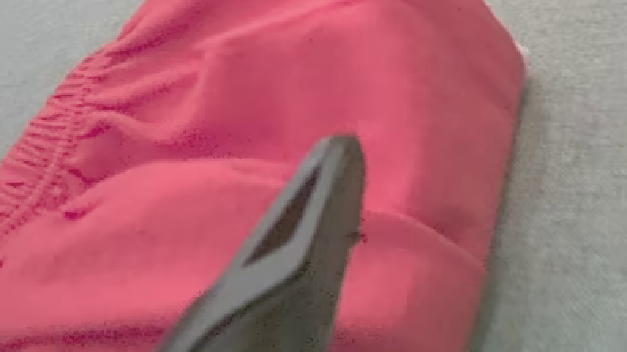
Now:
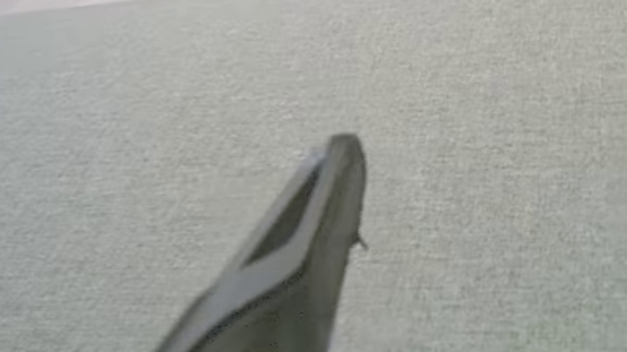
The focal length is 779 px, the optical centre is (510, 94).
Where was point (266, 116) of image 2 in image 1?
out of view
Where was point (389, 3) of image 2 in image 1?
out of view
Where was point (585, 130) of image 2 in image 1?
out of view
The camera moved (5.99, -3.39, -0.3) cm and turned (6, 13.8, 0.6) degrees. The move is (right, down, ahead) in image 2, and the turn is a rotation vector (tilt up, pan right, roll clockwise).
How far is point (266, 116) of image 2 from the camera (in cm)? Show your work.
In image 1: out of view, so can't triangulate
Depth by eye ~ 27.3 cm
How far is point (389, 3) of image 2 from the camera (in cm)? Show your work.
In image 1: out of view, so can't triangulate
Depth by eye ~ 35.0 cm
